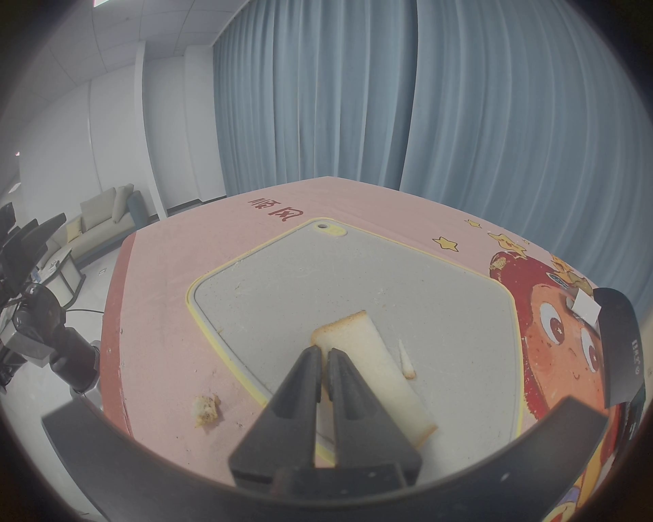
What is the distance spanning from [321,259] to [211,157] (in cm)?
337.0

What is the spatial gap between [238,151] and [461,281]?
8.662 feet

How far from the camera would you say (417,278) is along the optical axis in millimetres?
147

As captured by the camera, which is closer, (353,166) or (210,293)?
(210,293)

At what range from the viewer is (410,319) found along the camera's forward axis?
0.113 m

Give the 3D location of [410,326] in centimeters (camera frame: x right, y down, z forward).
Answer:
(5.7, 4.4, 10.8)

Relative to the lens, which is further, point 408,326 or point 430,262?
point 430,262

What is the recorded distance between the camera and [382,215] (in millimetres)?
271

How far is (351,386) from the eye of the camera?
0.202 ft

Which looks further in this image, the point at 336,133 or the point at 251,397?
the point at 336,133

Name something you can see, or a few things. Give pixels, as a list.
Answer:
- bread (371, 351)
- pale sofa (102, 216)

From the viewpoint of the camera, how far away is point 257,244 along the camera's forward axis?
7.69 inches

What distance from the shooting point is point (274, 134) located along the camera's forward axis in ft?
4.478

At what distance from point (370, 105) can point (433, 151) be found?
423 mm

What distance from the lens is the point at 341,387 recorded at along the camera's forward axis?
62mm

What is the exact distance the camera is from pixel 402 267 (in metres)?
0.160

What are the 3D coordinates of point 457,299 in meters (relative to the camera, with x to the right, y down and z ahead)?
(0.110, 0.032, 0.126)

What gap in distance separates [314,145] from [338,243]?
125.4 cm
